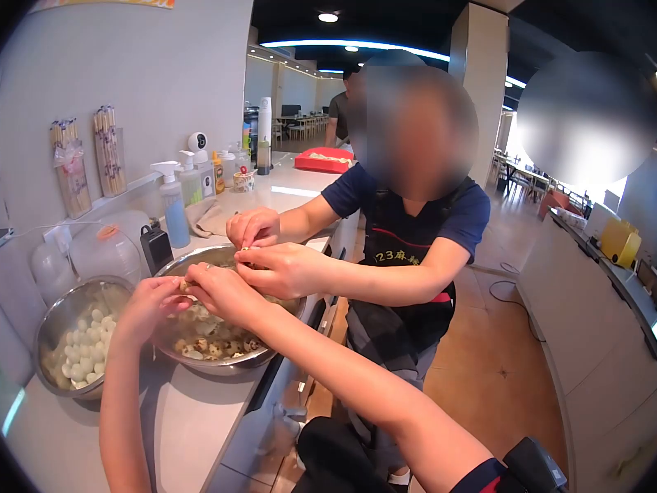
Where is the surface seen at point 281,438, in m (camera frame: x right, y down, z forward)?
(-0.129, 0.512, 0.519)

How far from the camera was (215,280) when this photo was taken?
0.926 ft

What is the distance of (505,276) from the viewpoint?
6.448 feet

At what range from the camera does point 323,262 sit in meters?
0.357

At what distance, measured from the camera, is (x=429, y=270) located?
0.450 m

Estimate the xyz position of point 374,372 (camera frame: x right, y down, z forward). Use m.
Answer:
(0.048, 0.134, 0.240)

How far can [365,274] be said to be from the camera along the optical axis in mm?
393

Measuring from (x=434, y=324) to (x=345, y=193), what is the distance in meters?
0.463

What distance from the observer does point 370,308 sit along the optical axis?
0.686m

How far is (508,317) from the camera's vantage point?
1516mm

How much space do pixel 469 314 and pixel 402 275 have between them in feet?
5.226

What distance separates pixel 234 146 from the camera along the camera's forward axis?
1.048 m

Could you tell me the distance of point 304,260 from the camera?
33.8cm

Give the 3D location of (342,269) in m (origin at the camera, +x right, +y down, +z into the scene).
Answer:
(0.021, 0.034, 0.373)

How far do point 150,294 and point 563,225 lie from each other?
81.04 inches
